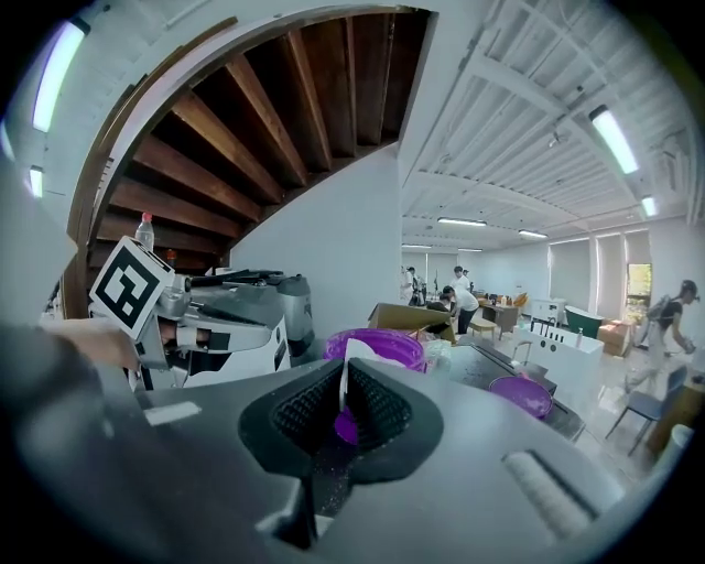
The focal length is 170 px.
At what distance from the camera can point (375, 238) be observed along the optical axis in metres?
1.47

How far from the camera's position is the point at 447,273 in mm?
4368

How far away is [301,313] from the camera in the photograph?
106.4 cm

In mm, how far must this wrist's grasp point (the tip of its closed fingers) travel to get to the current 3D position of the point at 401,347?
240

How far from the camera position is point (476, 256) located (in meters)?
4.15

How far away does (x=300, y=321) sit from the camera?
1047 millimetres

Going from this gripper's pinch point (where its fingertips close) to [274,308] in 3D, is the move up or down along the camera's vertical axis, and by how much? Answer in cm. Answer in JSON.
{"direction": "down", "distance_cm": 5.0}

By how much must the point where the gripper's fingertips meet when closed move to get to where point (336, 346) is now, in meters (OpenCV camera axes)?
(-0.015, 0.064, 0.164)

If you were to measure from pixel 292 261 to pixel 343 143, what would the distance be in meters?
1.13

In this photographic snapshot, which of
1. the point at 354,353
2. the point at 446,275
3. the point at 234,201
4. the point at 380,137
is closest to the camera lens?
the point at 354,353

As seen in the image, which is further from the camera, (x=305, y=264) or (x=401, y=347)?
(x=305, y=264)

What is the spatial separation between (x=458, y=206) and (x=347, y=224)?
277.5 centimetres

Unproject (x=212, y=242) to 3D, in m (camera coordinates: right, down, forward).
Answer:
(-1.334, -0.341, 1.330)

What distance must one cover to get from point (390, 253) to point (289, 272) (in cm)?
94.7

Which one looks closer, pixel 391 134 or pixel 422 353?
pixel 422 353

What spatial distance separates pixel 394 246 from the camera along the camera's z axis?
1486mm

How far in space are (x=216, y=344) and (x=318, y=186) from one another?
157.7 centimetres

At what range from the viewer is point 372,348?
33.6cm

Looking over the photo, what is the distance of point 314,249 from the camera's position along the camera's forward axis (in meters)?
1.47

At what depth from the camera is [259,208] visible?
4.573 feet

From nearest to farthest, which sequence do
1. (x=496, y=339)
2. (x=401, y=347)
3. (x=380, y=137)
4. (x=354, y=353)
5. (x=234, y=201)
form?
(x=354, y=353)
(x=401, y=347)
(x=234, y=201)
(x=380, y=137)
(x=496, y=339)

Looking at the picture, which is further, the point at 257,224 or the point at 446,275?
the point at 446,275

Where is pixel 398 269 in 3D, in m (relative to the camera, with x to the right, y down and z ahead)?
(0.447, -0.080, 1.499)

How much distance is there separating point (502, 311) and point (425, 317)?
3.21m

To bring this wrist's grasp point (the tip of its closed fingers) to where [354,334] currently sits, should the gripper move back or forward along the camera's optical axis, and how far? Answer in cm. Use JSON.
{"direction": "forward", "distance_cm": 22.6}

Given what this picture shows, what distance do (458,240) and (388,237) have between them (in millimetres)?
3753

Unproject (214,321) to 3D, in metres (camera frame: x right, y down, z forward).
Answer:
(-0.138, 0.044, 0.140)
